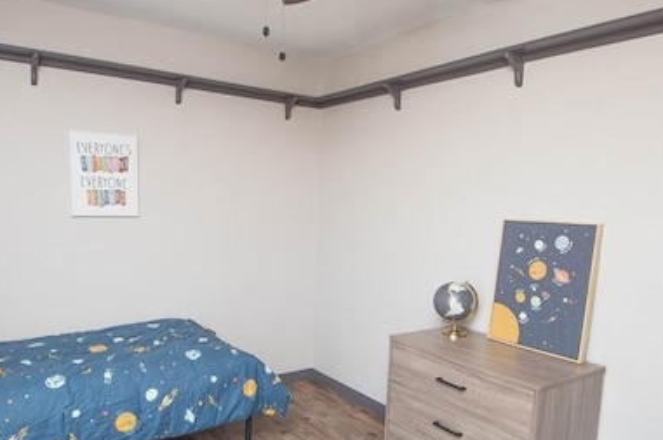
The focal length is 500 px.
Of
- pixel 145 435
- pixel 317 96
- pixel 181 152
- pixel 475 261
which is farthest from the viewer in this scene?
pixel 317 96

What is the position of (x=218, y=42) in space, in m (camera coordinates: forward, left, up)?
(3.52, 0.78, 1.19)

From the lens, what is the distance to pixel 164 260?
331 cm

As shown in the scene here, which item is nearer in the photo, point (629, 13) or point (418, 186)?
point (629, 13)

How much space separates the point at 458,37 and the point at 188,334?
231cm

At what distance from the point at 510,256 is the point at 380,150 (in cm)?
122

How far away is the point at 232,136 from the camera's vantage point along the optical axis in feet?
11.8

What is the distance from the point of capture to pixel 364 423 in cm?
329

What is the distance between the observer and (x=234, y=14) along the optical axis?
307 cm

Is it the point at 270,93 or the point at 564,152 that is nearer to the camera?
the point at 564,152

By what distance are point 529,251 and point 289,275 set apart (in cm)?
190

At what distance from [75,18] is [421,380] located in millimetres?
2791

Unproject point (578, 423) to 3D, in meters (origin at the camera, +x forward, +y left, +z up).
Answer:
(2.18, -1.05, -0.88)

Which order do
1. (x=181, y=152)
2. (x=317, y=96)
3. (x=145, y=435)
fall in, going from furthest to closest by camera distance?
(x=317, y=96) > (x=181, y=152) > (x=145, y=435)

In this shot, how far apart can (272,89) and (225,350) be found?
197 centimetres

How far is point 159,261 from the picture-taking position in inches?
129

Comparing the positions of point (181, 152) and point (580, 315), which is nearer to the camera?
point (580, 315)

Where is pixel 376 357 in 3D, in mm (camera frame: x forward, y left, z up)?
(3472, -308, -969)

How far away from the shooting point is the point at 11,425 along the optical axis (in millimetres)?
1914

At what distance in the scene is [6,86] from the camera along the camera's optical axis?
271cm

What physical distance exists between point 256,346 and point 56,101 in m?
2.14

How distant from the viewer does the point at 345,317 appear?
3.76 metres

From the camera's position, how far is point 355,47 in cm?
371
